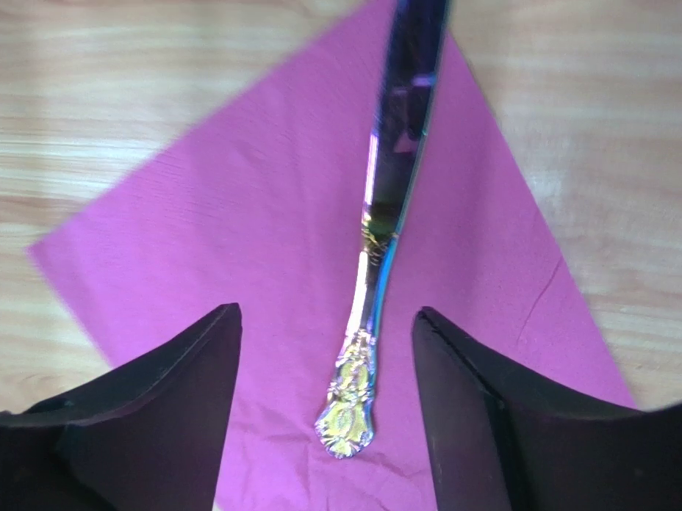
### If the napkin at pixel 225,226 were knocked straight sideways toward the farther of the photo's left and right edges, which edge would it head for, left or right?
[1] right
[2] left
1

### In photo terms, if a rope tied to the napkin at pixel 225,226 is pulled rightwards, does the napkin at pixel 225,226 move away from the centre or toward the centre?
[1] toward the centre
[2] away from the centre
1

